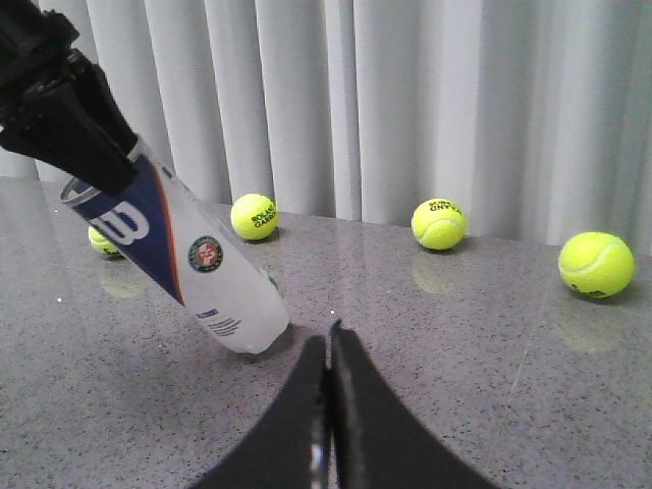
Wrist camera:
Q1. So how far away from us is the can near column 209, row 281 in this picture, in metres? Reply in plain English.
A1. The distance between the lens and the can near column 209, row 281 is 0.398 m.

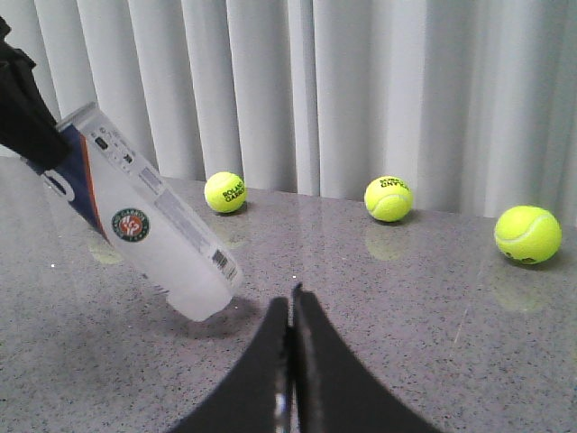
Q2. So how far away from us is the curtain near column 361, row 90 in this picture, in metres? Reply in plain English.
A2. The distance between the lens and the curtain near column 361, row 90 is 0.701 m.

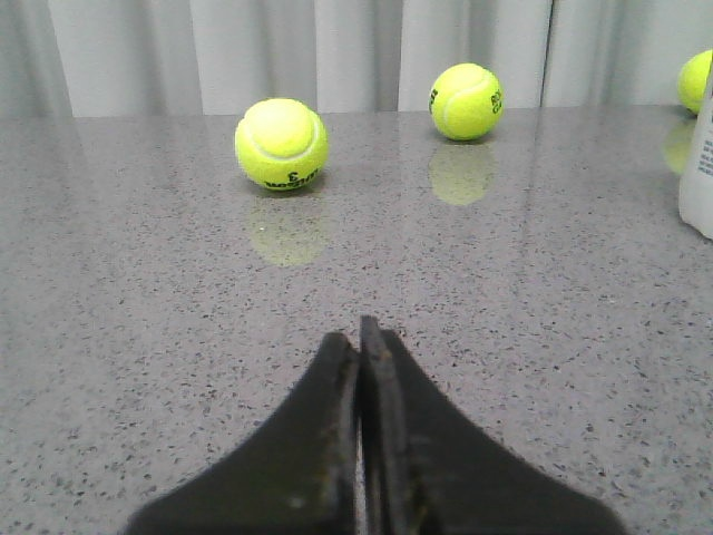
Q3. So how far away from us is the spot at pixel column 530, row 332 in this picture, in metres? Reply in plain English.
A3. The distance between the lens and the spot at pixel column 530, row 332 is 0.247 m.

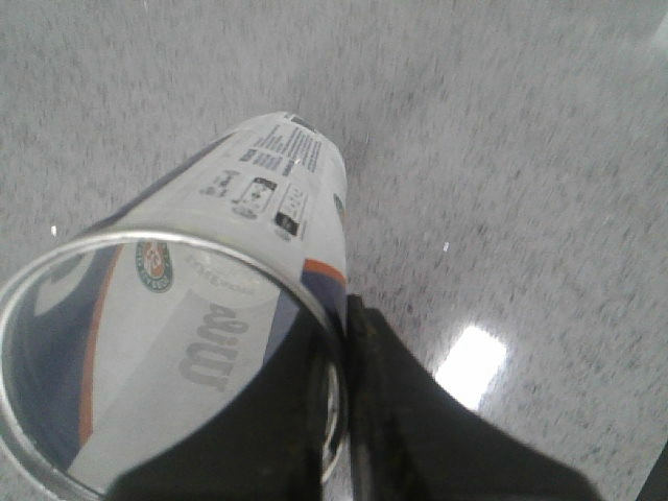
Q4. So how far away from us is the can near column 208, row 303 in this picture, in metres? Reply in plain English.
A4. The distance between the lens and the can near column 208, row 303 is 0.179 m.

